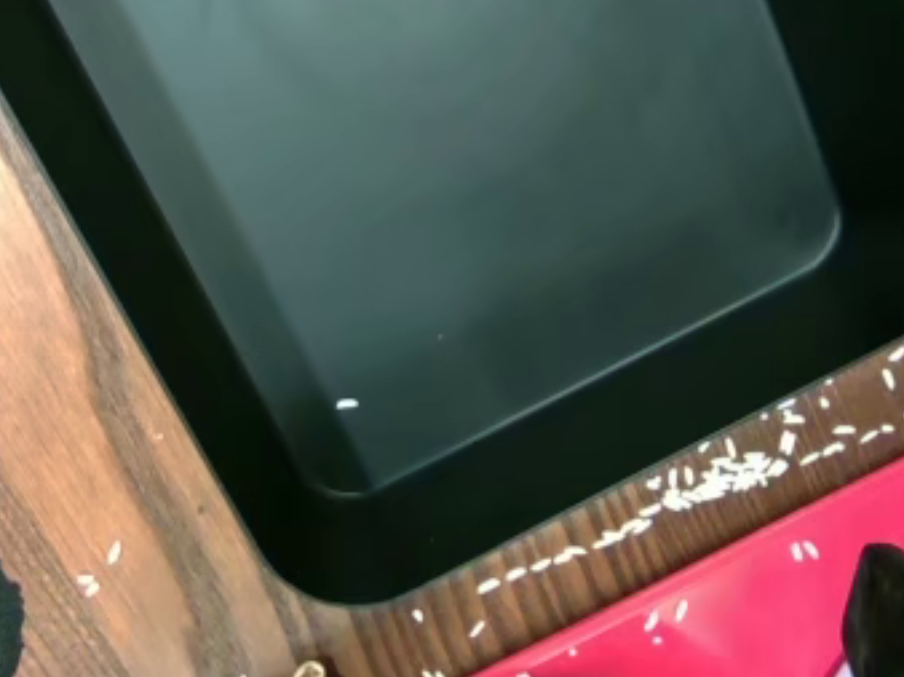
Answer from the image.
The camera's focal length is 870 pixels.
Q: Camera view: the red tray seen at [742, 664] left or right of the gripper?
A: Right.
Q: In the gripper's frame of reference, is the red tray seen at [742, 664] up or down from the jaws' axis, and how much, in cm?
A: Down 14.7 centimeters.
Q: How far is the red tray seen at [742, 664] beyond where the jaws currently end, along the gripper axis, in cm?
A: 11.4 centimeters.
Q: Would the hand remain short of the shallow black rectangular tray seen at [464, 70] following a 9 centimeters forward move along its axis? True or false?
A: True.
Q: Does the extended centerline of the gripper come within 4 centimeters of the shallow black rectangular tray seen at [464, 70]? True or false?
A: True.
